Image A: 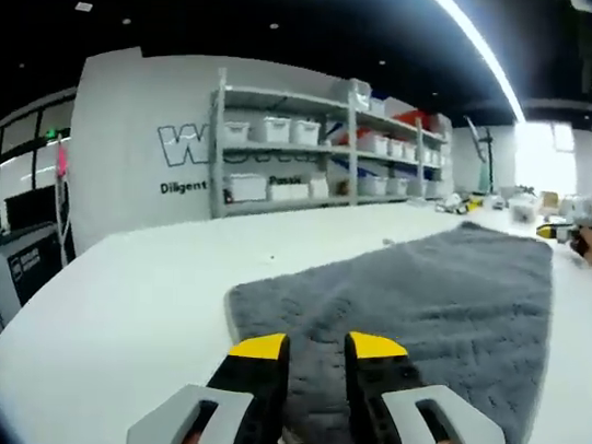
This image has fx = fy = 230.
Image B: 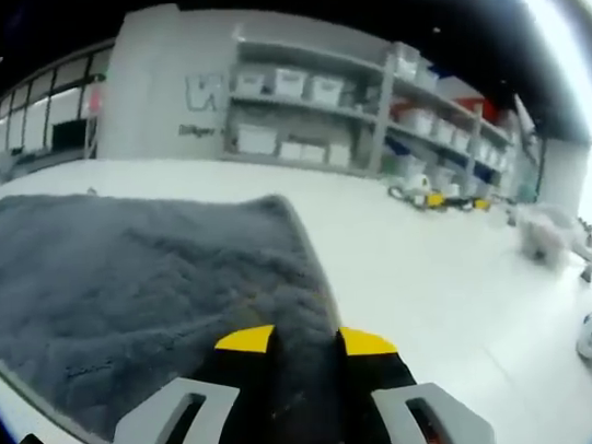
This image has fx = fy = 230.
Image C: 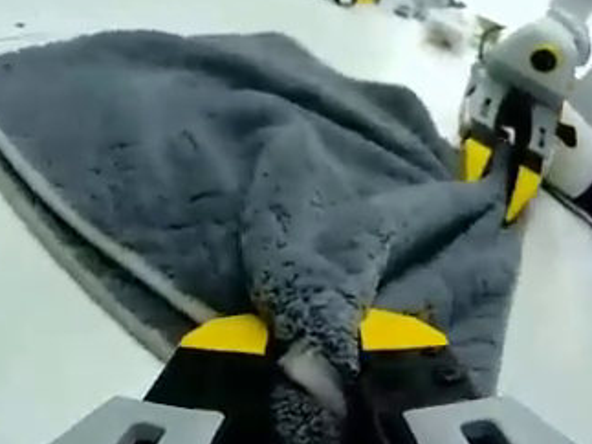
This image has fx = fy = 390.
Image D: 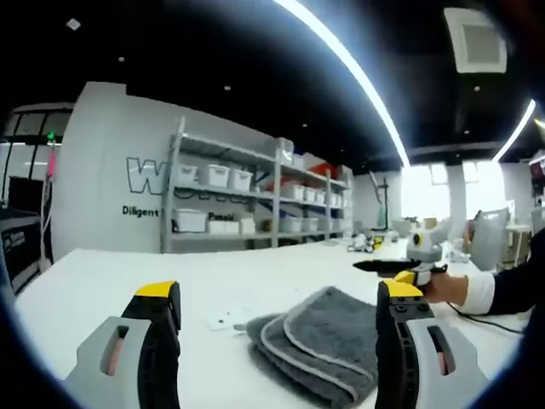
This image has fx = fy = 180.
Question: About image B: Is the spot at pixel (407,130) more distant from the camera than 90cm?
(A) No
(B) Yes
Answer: (B) Yes

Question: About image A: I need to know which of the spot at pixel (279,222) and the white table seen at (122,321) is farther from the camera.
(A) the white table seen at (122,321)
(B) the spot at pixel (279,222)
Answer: (B) the spot at pixel (279,222)

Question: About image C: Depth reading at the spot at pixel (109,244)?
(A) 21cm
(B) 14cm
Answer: (B) 14cm

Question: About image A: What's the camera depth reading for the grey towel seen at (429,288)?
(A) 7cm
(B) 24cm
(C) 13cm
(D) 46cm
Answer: (B) 24cm

